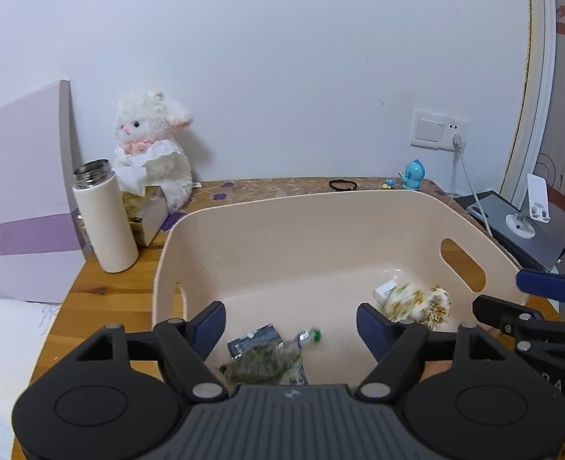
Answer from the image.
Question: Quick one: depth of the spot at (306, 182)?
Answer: 61.7 cm

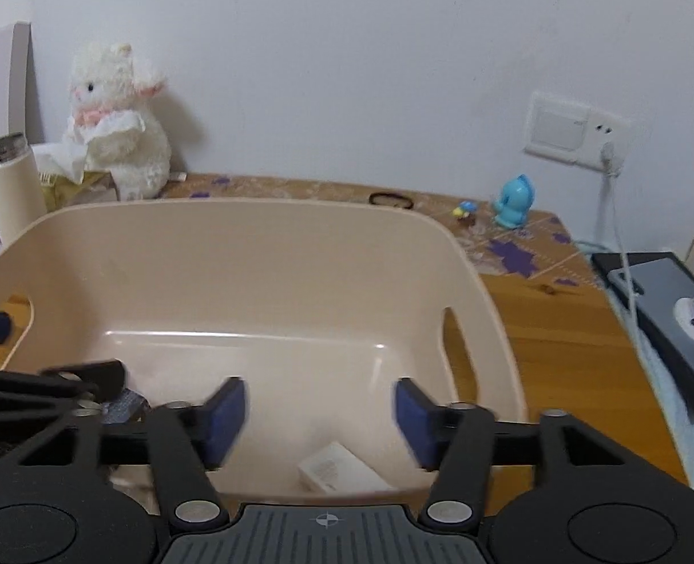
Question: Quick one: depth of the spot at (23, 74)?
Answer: 48.8 cm

